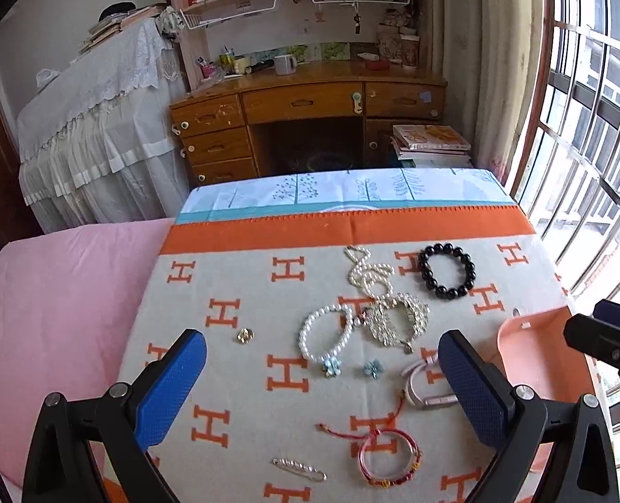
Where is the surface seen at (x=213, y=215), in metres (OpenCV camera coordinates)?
(-0.178, -0.066, 0.487)

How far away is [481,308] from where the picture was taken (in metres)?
0.298

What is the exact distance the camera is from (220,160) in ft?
3.942

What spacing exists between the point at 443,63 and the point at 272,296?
116.9cm

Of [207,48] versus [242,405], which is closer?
[242,405]

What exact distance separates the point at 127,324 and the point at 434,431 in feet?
1.957

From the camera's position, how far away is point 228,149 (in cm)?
115.9

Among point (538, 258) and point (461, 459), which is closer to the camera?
point (461, 459)

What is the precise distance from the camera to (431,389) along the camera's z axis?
245 millimetres

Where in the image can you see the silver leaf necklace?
(395,318)

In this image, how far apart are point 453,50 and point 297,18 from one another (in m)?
0.842

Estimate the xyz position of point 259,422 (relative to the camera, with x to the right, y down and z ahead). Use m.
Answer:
(-0.054, 0.178, 0.246)

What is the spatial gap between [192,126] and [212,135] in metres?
0.105

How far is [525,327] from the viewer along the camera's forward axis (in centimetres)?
24.4

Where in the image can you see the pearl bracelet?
(325,337)

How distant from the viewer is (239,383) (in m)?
0.278

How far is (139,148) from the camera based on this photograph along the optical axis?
1037mm

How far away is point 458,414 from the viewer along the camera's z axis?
0.720 ft

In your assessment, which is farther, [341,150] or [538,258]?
[341,150]

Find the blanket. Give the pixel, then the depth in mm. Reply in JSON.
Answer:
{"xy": [239, 398], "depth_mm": 265}
